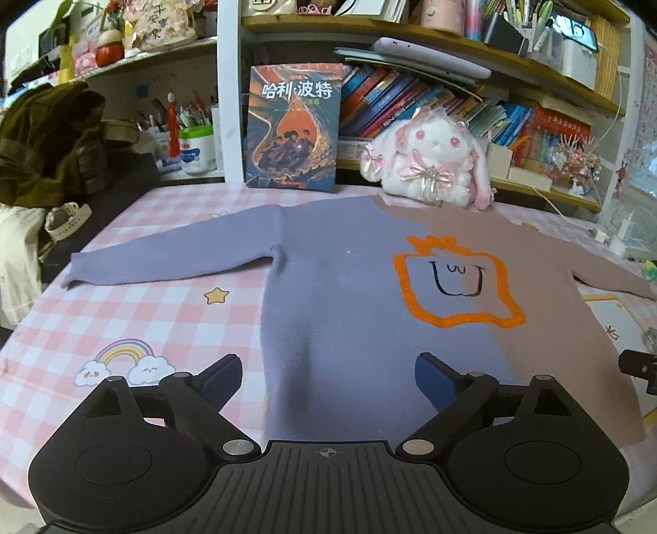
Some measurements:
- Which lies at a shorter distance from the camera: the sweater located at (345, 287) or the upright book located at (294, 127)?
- the sweater
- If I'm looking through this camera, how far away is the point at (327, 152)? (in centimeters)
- 48 centimeters
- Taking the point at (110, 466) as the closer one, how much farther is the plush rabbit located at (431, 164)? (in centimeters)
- 42 centimeters
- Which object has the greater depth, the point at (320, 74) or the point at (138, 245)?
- the point at (320, 74)
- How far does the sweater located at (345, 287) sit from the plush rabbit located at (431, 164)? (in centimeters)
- 31 centimeters
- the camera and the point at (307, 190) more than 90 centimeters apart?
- nope
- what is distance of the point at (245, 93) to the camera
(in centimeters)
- 46 centimeters
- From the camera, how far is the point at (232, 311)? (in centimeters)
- 28 centimeters
